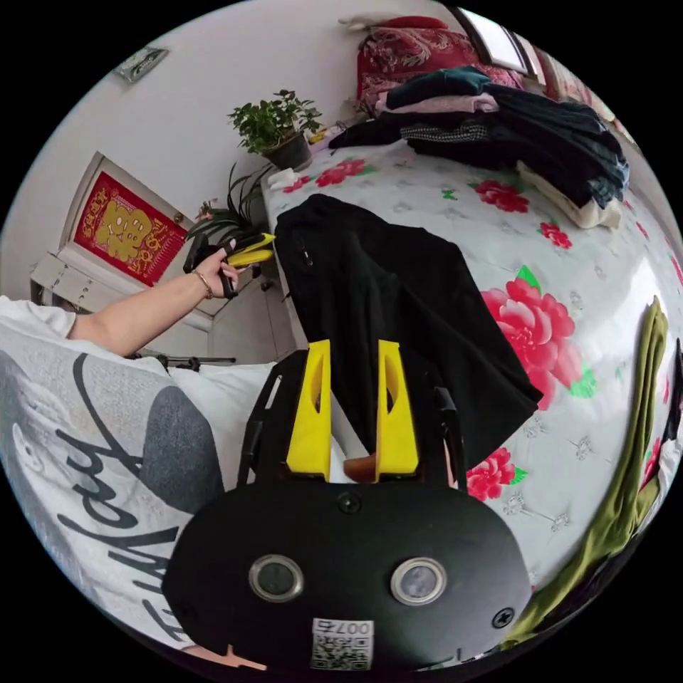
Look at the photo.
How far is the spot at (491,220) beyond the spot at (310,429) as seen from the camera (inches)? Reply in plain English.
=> Something like 8.5 in.
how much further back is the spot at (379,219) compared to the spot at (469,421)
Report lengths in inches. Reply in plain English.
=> About 7.0 in.
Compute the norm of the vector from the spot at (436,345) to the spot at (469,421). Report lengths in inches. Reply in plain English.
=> Just about 4.2 in.
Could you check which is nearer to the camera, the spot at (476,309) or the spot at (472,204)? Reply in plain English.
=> The spot at (476,309) is closest.
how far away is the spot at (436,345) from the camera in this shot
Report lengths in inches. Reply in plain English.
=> Roughly 9.4 in.
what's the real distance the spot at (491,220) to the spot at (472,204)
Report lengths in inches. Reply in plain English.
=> Around 2.4 in.
